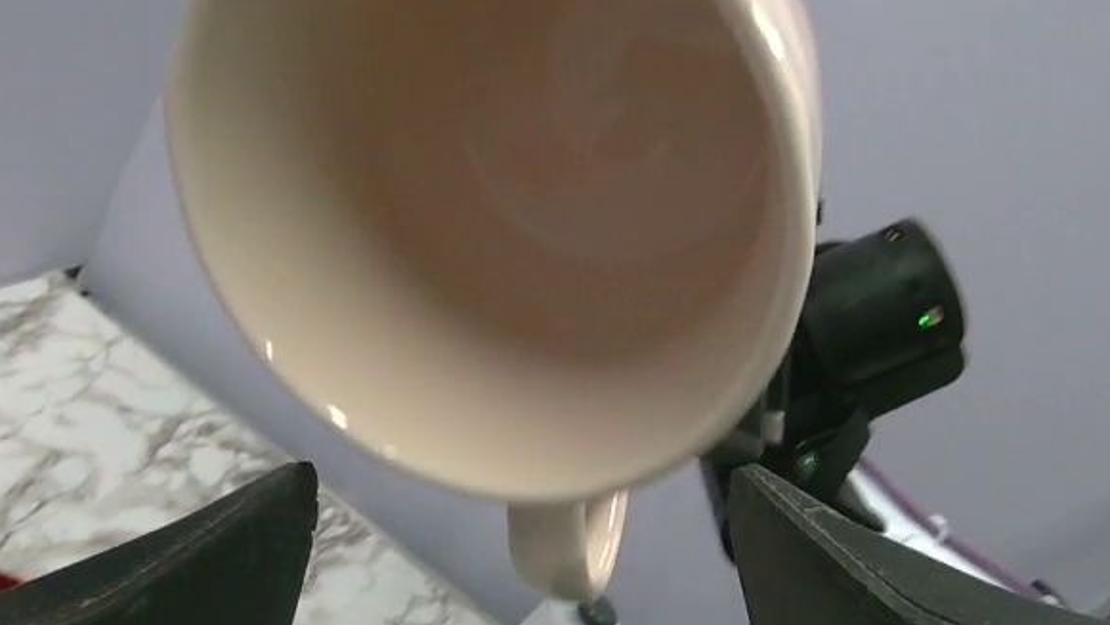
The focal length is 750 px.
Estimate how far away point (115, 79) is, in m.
0.69
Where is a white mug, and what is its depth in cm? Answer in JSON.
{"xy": [497, 159], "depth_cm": 16.2}
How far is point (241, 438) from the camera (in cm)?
78.7
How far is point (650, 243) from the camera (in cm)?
16.5
